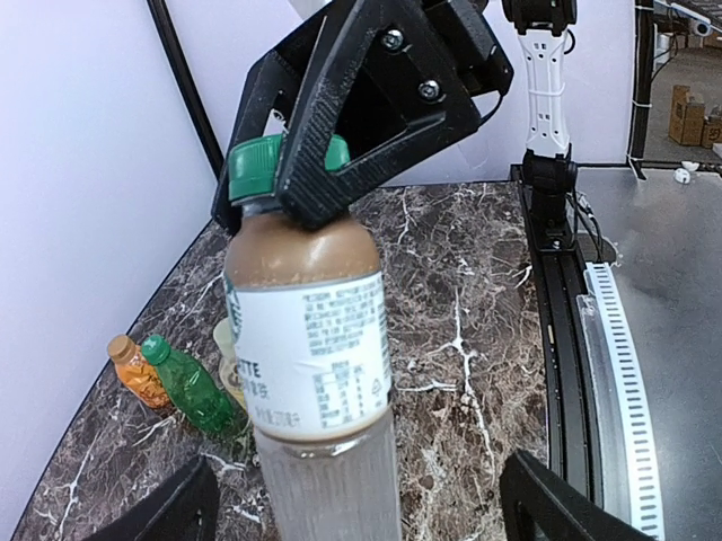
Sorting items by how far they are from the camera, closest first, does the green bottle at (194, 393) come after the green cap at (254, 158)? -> yes
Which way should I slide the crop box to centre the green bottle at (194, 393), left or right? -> left
